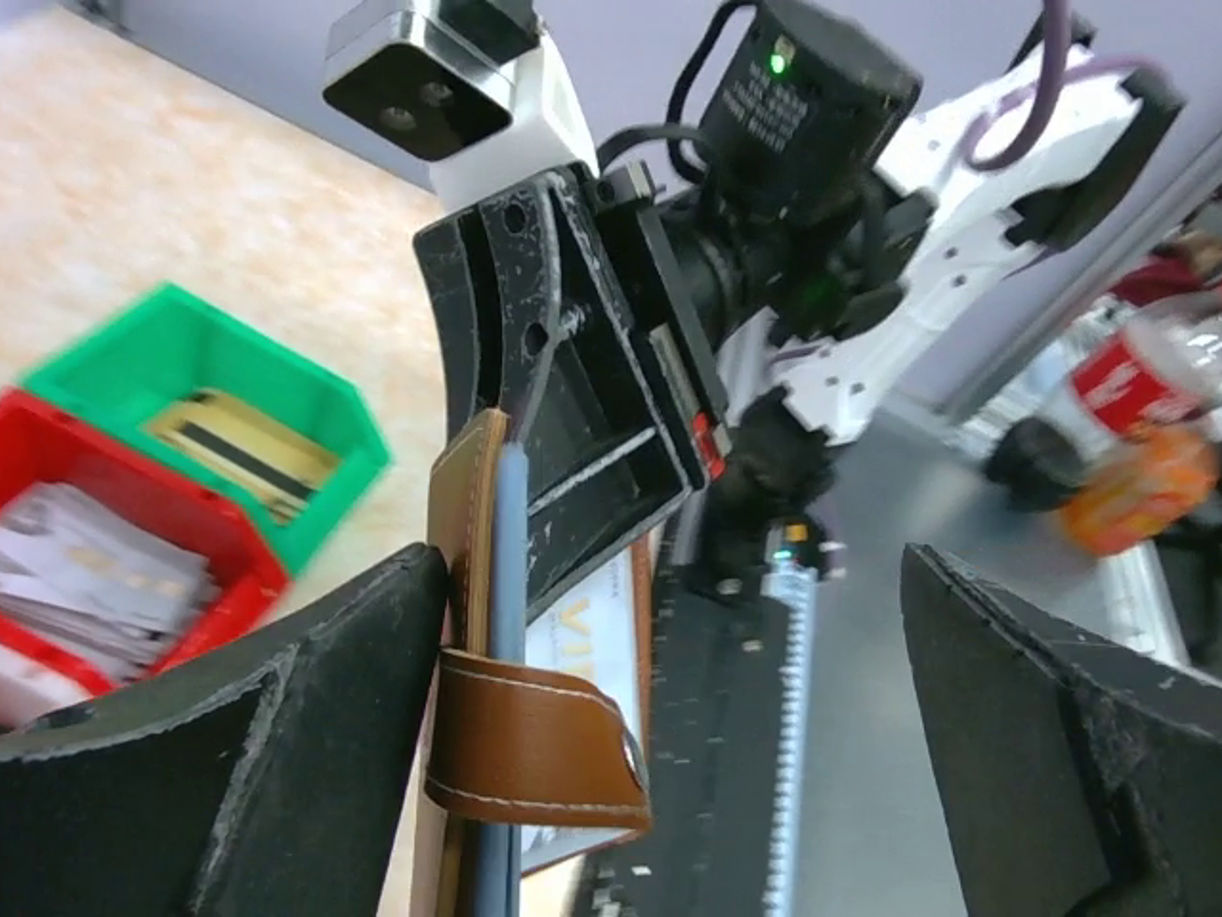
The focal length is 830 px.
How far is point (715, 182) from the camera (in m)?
0.277
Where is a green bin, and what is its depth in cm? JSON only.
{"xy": [172, 352], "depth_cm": 55.9}
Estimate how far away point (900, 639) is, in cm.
73.8
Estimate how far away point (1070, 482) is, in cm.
89.4
